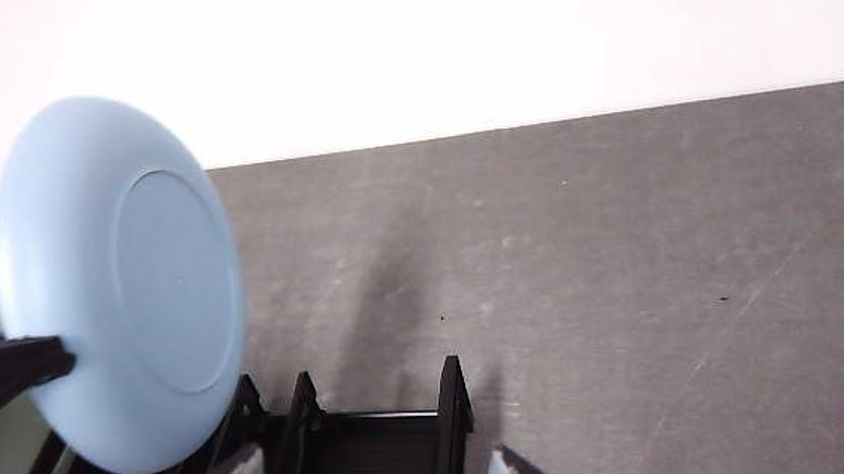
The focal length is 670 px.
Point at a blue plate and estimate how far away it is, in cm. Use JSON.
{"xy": [117, 259], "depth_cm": 29.2}
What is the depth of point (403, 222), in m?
0.70
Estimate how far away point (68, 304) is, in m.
0.27
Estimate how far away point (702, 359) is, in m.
0.51
